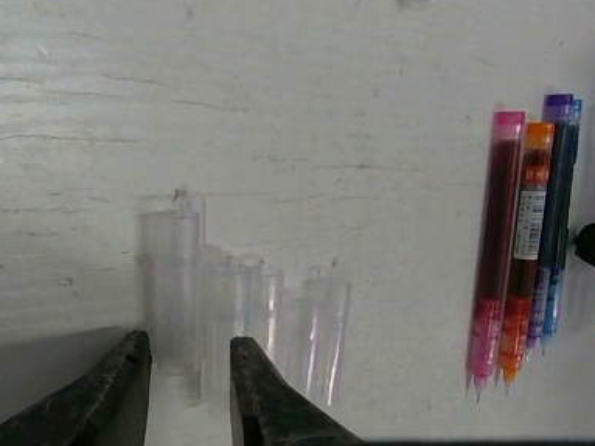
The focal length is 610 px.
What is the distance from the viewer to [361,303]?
8.28 inches

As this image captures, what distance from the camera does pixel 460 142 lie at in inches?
9.49

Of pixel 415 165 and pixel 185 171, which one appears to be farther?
pixel 415 165

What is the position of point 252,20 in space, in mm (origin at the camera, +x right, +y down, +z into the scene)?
(-12, -51, 160)

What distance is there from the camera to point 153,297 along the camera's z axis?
148 millimetres

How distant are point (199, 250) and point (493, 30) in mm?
154

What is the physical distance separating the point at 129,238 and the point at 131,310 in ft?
0.058

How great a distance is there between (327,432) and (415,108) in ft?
0.497

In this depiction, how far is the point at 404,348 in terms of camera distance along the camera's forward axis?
23.4 cm

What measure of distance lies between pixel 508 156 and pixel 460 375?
0.093 meters

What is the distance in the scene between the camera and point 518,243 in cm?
28.2

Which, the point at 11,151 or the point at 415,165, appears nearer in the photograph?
the point at 11,151

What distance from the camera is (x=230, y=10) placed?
155mm

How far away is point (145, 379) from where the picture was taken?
0.140 metres

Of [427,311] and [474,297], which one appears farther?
[474,297]

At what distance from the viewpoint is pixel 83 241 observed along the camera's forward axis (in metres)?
0.132

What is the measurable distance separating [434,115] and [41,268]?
0.151m

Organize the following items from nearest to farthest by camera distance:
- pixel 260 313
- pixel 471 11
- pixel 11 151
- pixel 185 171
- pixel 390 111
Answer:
pixel 11 151, pixel 185 171, pixel 260 313, pixel 390 111, pixel 471 11

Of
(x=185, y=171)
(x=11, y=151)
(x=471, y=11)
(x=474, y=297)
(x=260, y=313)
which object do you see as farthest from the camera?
(x=474, y=297)

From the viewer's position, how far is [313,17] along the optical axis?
6.92 inches

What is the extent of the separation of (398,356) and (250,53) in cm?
12.8

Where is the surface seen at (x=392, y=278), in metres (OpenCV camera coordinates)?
(0.033, 0.020, 0.221)

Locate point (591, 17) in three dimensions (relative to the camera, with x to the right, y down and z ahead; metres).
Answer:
(0.132, -0.092, 0.307)
